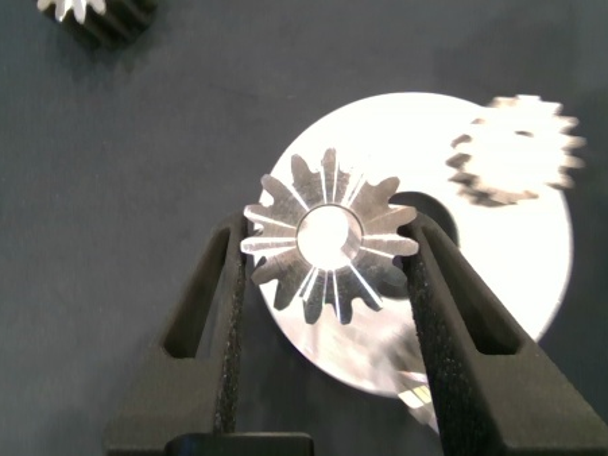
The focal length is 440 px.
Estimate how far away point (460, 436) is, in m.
0.08
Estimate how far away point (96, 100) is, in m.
0.22
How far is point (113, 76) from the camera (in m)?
0.22
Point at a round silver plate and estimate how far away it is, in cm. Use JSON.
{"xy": [390, 132], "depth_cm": 19.2}
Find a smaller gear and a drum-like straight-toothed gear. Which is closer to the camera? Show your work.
Smaller gear: at (512, 159), depth: about 16.4 cm
Drum-like straight-toothed gear: at (326, 243), depth: about 10.4 cm
Depths: 10.4 < 16.4
Closer to the camera: drum-like straight-toothed gear
